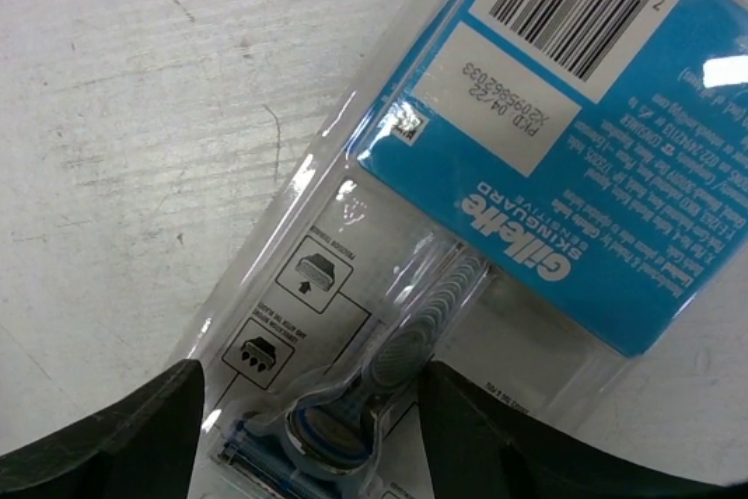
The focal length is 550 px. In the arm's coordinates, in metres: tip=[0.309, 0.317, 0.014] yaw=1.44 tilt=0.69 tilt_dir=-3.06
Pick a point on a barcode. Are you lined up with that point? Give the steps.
Barcode: pixel (572, 9)
Going straight down, the gripper lands at: (303, 361)
Error right in the image ~ 0.055 m
Error up in the image ~ 0.081 m
Image right, in the arm's axes = (cos(yaw), sin(yaw)) = (cos(1.44), sin(1.44)) = (0.130, 0.991)
Image up, in the arm's axes = (-sin(yaw), cos(yaw)) = (-0.991, 0.130)
Move = error right * image right + error up * image up = 0.055 * (0.130, 0.991) + 0.081 * (-0.991, 0.130) = (-0.073, 0.065) m
Goal = tip + move = (0.309, 0.317) + (-0.073, 0.065) = (0.236, 0.382) m
Length of the move = sqrt((-0.073)**2 + 0.065**2) = 0.098 m
Lined up (within 0.02 m)? 0.098 >= 0.02, so no
